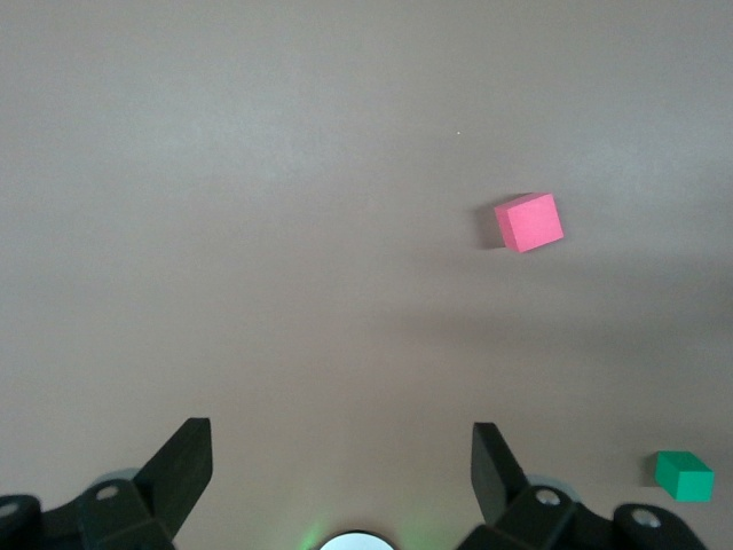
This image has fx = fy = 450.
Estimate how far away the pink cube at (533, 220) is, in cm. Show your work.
Actual size ~ 7.1 cm
Edges: (501, 231), (557, 212)
Size in the image = sqrt((557 - 501)**2 + (231 - 212)**2) = 59 px
Depth = focal length * actual size / size in the image = 450 * 7.1 / 59 = 54.2 cm
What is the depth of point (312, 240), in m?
0.63
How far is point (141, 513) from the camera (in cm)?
9.6
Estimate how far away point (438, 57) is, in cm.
57.6
